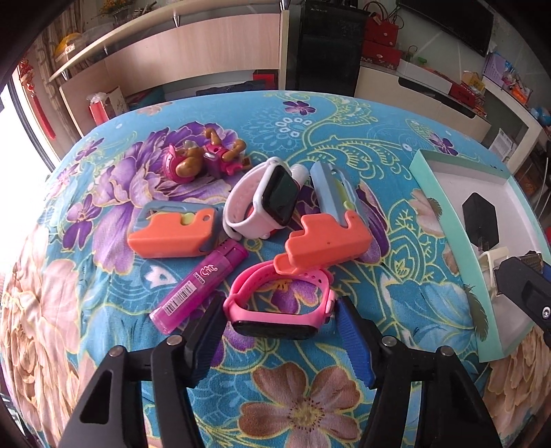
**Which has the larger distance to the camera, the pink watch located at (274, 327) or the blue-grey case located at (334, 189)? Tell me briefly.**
The blue-grey case.

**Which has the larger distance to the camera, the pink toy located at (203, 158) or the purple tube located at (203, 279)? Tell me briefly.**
The pink toy.

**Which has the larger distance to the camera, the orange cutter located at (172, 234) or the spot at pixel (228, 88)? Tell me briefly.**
The spot at pixel (228, 88).

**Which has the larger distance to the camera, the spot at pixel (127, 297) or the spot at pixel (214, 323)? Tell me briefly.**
The spot at pixel (127, 297).

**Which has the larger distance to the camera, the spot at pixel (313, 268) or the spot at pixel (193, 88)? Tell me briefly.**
The spot at pixel (193, 88).

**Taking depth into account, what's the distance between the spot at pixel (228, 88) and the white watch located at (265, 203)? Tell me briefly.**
About 91.6cm apart.

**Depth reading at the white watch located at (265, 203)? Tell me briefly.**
12.6cm.

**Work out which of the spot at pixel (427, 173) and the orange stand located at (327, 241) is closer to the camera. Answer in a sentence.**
The orange stand located at (327, 241) is closer to the camera.

